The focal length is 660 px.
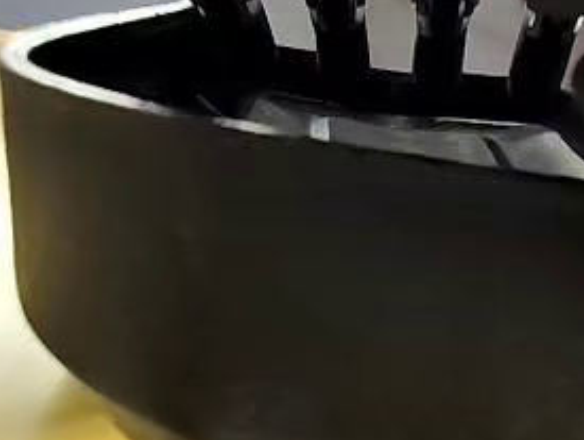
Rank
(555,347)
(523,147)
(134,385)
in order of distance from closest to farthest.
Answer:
(555,347), (134,385), (523,147)

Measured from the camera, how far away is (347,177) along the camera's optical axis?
0.246 ft

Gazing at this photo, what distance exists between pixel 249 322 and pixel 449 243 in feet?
0.091

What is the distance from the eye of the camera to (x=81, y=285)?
0.099 meters

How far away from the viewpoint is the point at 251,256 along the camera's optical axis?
3.24 inches

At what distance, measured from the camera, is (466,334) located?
0.076 metres

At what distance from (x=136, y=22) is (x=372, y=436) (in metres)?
0.114

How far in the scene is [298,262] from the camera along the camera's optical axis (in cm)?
8.0

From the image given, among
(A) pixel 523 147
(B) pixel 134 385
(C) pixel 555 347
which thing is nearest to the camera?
(C) pixel 555 347

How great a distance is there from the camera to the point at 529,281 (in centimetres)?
7.2

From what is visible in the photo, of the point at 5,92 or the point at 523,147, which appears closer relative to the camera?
the point at 5,92

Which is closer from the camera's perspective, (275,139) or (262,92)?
(275,139)

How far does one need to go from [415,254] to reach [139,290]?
3.9 cm

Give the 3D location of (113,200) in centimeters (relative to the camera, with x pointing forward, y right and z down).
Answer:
(9.1, -2.3, -0.2)

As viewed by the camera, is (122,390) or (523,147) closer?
(122,390)

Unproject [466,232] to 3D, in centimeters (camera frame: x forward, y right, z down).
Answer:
(7.3, 2.0, 0.1)

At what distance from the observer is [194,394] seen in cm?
9.2

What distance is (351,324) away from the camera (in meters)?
0.080

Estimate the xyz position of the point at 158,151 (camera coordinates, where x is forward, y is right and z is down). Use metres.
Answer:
(0.084, -0.016, -0.008)

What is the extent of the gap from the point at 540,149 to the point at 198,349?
11.6cm

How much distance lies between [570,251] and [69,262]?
6.9cm

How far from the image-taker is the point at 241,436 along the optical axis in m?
0.090
